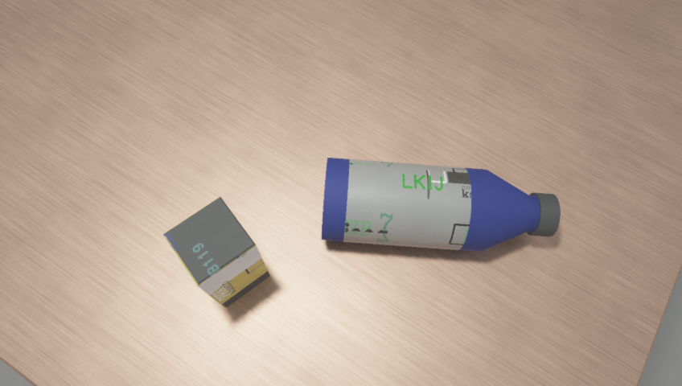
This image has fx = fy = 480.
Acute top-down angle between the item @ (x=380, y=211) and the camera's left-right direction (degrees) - 4°
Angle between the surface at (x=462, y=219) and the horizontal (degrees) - 34°
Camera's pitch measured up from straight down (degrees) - 22°
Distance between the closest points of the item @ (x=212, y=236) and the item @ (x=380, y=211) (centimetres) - 4.1 cm
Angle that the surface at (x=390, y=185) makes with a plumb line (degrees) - 87°
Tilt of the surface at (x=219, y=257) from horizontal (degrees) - 0°
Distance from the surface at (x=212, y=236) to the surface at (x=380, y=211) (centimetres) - 10.5 cm
